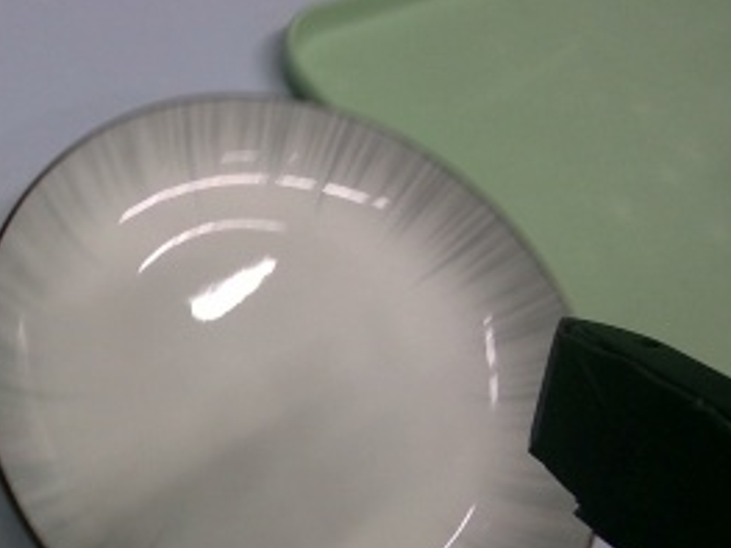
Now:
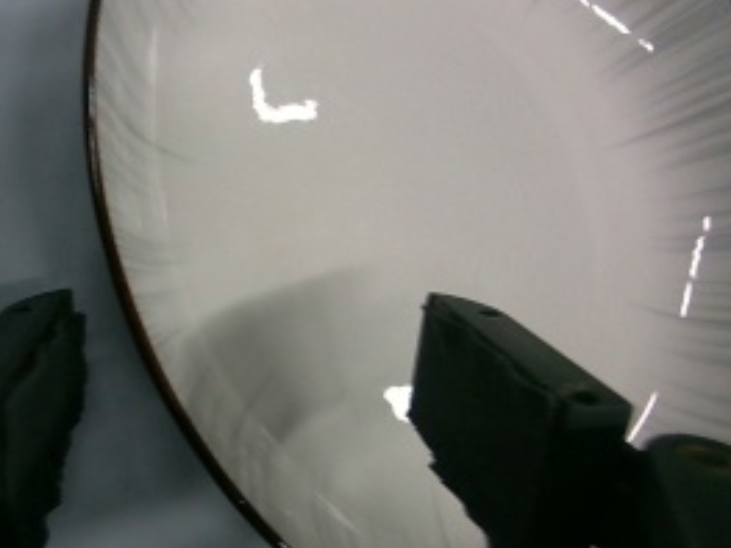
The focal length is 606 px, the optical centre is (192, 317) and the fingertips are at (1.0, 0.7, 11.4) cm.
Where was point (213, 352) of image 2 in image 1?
[102, 531]
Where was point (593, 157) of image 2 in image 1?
[404, 294]
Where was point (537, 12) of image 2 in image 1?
[326, 209]
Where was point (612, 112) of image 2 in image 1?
[409, 258]
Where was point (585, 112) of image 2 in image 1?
[387, 265]
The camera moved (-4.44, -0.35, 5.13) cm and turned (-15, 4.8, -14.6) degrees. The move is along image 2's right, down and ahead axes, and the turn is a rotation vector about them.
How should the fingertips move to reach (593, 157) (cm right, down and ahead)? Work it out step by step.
In image 1: (404, 294)
Lens distortion: small
Corrected for the turn = (404, 294) rotated by (15, -4.8, 14.6) degrees = (374, 184)
Shift in x = 374 − 593 = -219 px
Pixels from centre = 374 − 192 = 182 px
Depth = (focal length × move right − pixels from centre × move ahead) ÷ shift = (606 × (-4.44) − 182 × 5.13) ÷ (-219) = (-2690.64 − 933.66) ÷ (-219) = -3624.3 ÷ (-219) = 16.5 cm
Right of the camera ≈ 11.1 cm
Down from the camera ≈ -4.4 cm
From the fingertips = (right, down, depth) − fingertips = (11.1, -4.4, 16.5) − (1.0, 0.7, 11.4) = (10.1, -5.1, 5.1) cm
Between the fingers? no
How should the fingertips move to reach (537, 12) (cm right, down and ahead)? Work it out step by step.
In image 1: (326, 209)
Lens distortion: small
Corrected for the turn = (326, 209) rotated by (15, -4.8, 14.6) degrees = (327, 73)
Shift in x = 327 − 537 = -210 px
Pixels from centre = 327 − 192 = 135 px
Depth = (focal length × move right − pixels from centre × move ahead) ÷ shift = (606 × (-4.44) − 135 × 5.13) ÷ (-210) = (-2690.64 − 692.55) ÷ (-210) = -3383.19 ÷ (-210) = 16.1 cm
Right of the camera ≈ 9.3 cm
Down from the camera ≈ -8.2 cm
From the fingertips = (right, down, depth) − fingertips = (9.3, -8.2, 16.1) − (1.0, 0.7, 11.4) = (8.3, -8.9, 4.7) cm
Between the fingers? no
